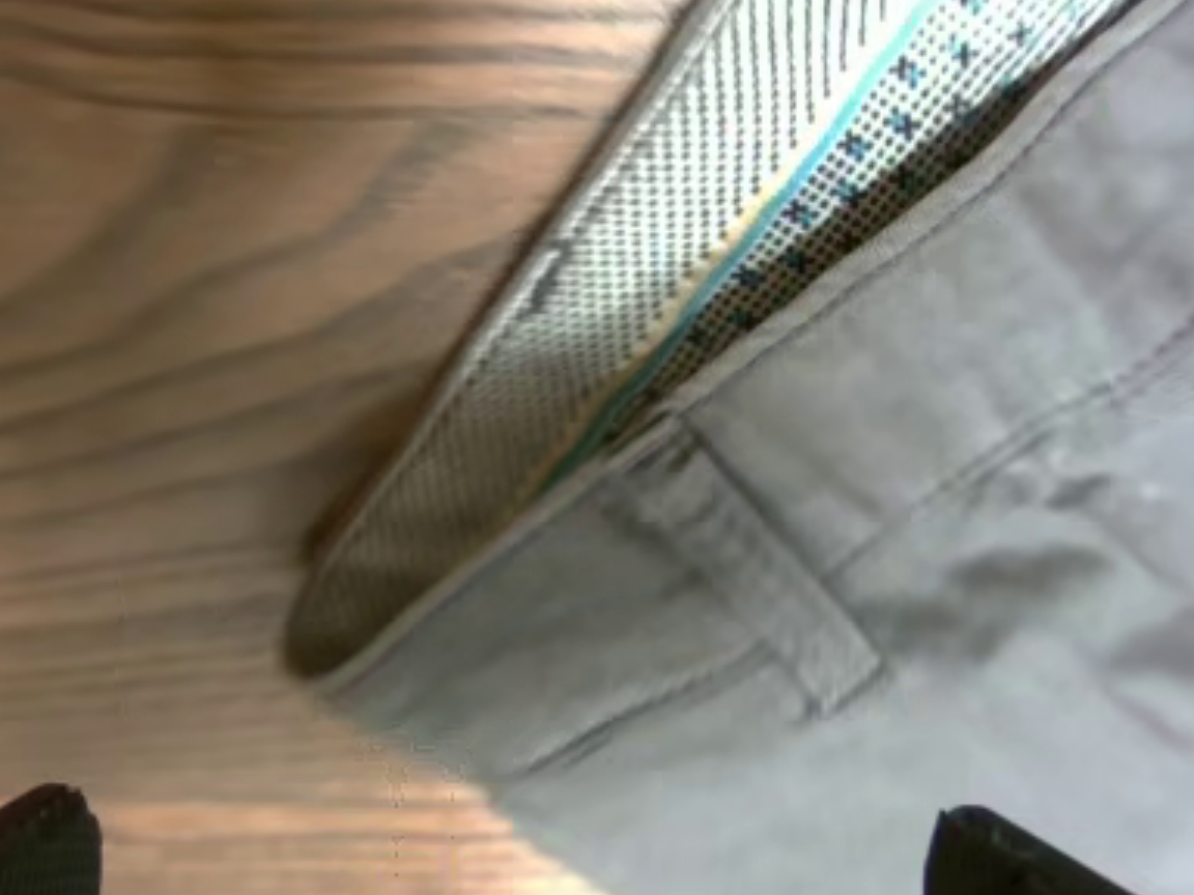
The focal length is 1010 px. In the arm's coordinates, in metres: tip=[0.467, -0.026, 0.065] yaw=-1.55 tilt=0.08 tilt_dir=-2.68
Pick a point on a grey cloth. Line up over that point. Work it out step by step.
Grey cloth: pixel (1033, 551)
Where the gripper would land: (497, 480)
Offset right in the image ≈ 0.086 m
Offset up in the image ≈ -0.013 m
Image right, in the arm's axes = (cos(yaw), sin(yaw)) = (cos(-1.55), sin(-1.55)) = (0.021, -1.000)
Image up, in the arm's axes = (-sin(yaw), cos(yaw)) = (1.000, 0.021)
Move = offset right · image right + offset up · image up = 0.086 · (0.021, -1.000) + (-0.013) · (1.000, 0.021) = (-0.011, -0.086) m
Target = tip + move = (0.467, -0.026) + (-0.011, -0.086) = (0.456, -0.112) m
Distance to move = √((-0.011)² + (-0.086)²) = 0.087 m
Lined up before moving (within 0.02 m)? 0.087 ≥ 0.02, so no
